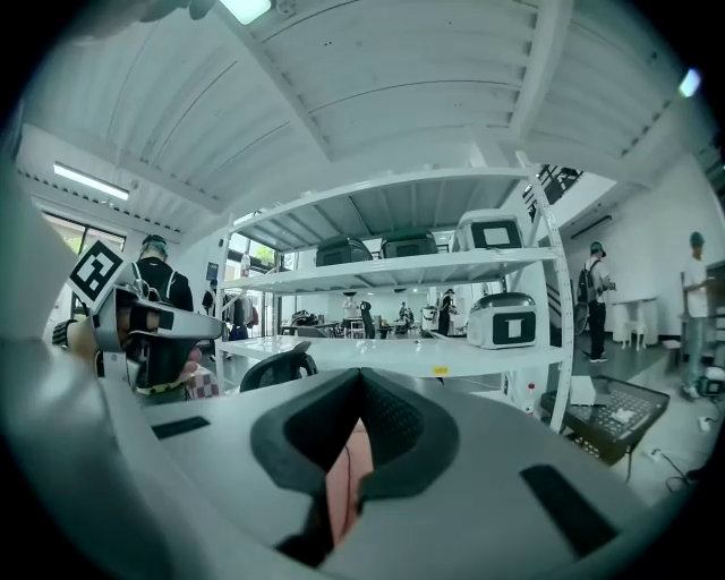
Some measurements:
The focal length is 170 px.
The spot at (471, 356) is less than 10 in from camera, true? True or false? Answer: false
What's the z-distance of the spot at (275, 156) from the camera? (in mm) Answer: About 1539 mm.
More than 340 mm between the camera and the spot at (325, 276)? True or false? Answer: true
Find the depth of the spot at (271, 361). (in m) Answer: Approximately 0.359 m.
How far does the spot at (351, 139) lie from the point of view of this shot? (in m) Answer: It's roughly 1.397 m from the lens.
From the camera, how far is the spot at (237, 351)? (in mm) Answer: It's 864 mm away.
